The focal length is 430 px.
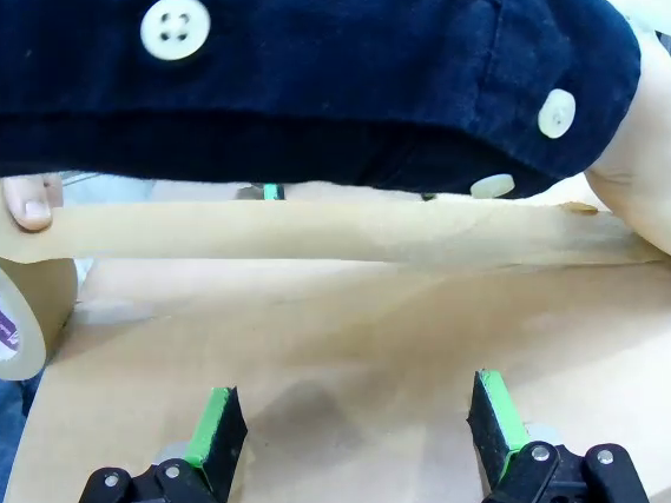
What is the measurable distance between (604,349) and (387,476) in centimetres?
17.9

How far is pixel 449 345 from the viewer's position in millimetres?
289

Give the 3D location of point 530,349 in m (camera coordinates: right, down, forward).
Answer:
(0.137, 0.068, 0.275)

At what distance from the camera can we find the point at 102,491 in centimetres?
10.0

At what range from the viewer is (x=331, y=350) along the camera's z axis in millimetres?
299

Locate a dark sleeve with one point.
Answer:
(298, 79)

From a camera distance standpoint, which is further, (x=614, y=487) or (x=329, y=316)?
(x=329, y=316)

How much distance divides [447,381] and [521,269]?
0.414 feet

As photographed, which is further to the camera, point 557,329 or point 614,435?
point 557,329

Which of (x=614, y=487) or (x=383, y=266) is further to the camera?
(x=383, y=266)

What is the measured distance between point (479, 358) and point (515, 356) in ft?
0.087

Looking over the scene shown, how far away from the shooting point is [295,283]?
1.171ft

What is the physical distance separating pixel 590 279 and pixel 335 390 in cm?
22.6

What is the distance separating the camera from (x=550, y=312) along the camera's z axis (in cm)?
29.6

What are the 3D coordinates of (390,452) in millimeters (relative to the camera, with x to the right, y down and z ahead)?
(34, 120, 235)

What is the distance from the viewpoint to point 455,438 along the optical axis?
0.774 feet

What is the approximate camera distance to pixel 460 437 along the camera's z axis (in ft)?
0.773

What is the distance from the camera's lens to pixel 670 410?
0.213 meters
